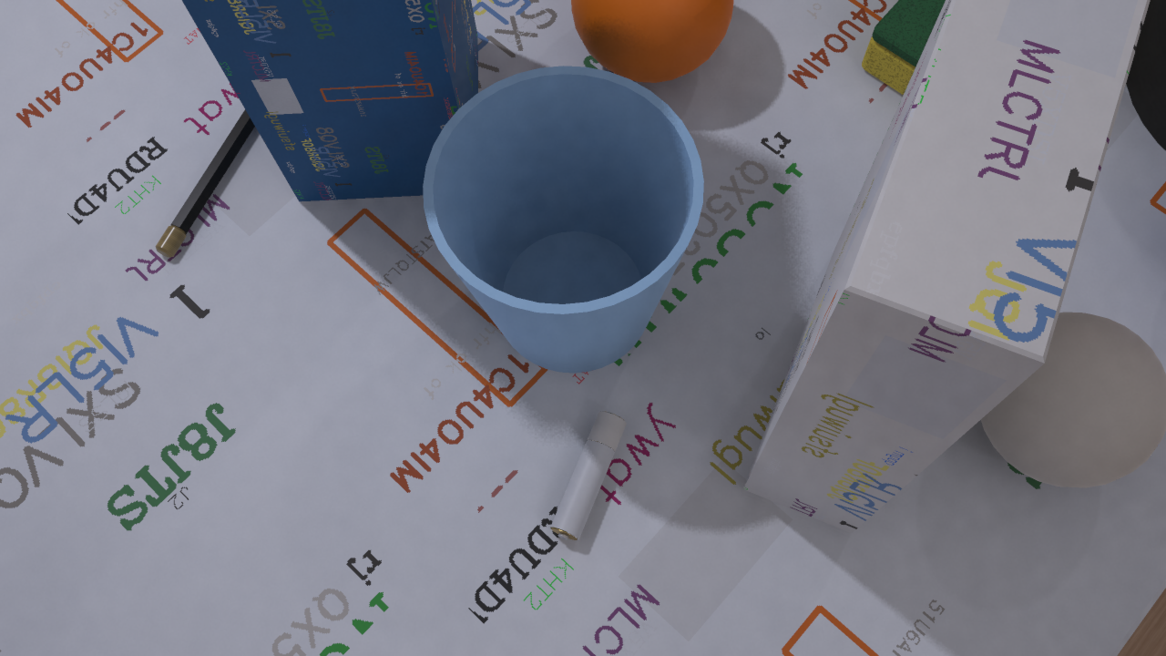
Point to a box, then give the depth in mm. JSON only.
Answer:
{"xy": [950, 251], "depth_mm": 204}

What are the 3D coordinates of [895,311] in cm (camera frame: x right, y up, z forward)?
(6.0, 0.3, 20.2)

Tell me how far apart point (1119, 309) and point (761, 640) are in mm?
179

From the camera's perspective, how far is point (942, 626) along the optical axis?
345mm

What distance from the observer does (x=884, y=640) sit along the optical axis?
344 millimetres

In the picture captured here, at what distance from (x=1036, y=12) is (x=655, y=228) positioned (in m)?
0.16

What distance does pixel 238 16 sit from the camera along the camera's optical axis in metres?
0.30

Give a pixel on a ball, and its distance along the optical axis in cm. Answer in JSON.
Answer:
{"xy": [1084, 406], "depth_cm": 31.5}

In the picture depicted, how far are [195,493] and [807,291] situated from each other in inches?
9.07

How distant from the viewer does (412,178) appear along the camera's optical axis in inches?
15.56

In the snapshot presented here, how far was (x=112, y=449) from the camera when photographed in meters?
0.38

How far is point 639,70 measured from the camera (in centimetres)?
39.6

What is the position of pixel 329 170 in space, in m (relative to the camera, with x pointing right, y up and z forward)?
(-0.093, 0.058, 0.388)

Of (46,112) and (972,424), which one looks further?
(46,112)

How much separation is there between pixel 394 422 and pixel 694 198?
140 mm

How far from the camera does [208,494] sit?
1.207 feet

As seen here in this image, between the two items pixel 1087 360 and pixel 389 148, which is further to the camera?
pixel 389 148

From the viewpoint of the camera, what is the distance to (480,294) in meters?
0.30
